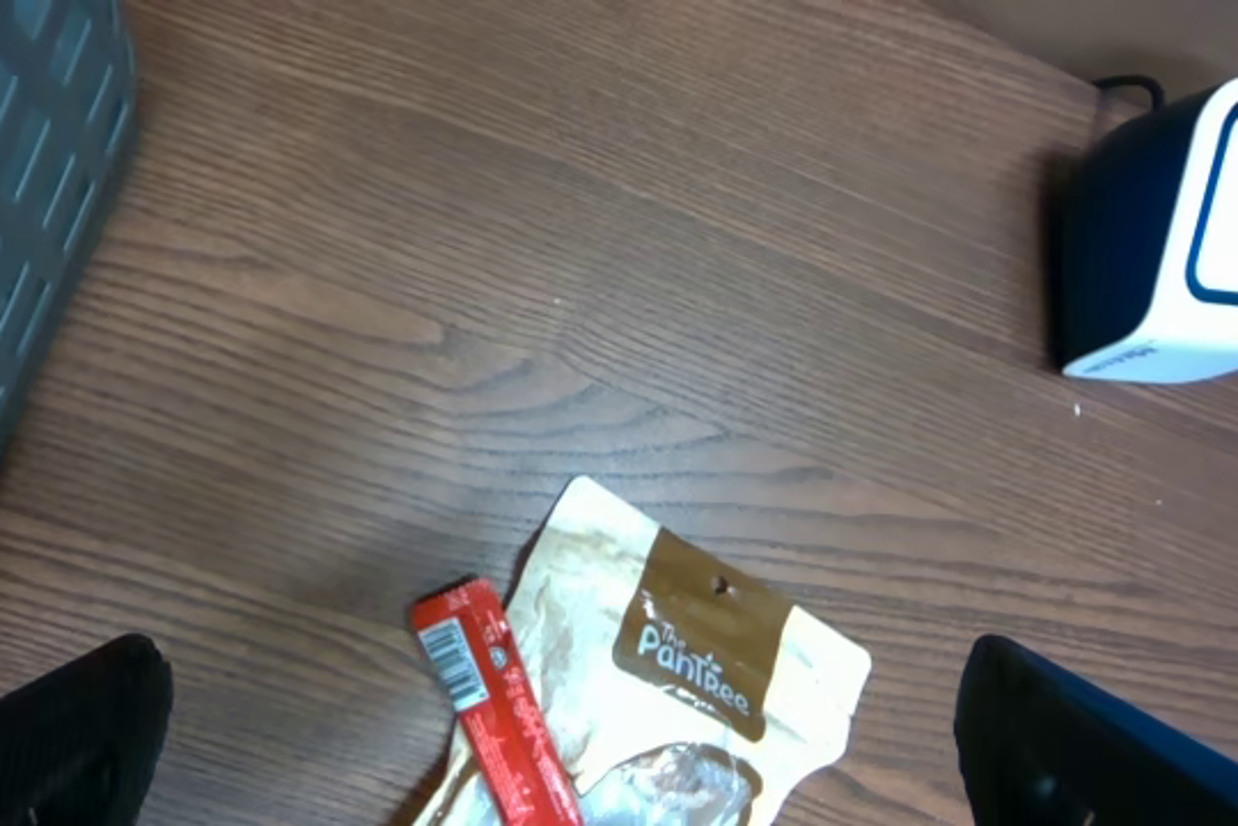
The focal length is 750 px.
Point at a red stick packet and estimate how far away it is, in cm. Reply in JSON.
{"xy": [459, 618], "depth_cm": 28.3}
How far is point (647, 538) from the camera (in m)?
0.313
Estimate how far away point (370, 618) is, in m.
0.290
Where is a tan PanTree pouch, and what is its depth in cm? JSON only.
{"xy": [698, 684], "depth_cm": 28.7}
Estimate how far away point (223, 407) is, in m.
0.288
